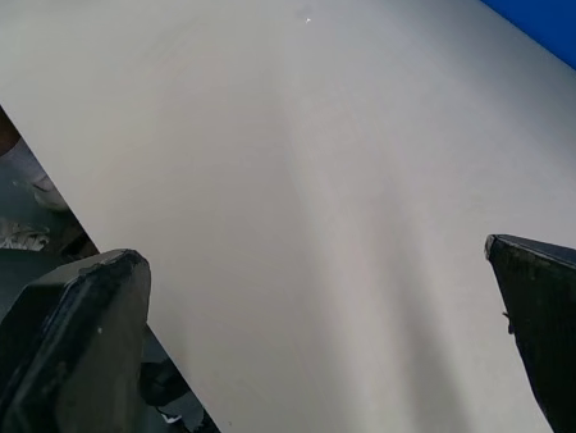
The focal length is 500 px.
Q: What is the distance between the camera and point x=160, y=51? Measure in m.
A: 0.25 m
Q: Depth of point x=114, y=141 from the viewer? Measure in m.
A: 0.23 m
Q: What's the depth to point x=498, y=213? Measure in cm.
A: 18 cm
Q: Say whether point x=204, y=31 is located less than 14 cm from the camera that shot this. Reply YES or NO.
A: NO
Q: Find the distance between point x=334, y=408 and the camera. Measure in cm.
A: 17 cm
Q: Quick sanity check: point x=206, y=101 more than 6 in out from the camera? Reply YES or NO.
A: YES
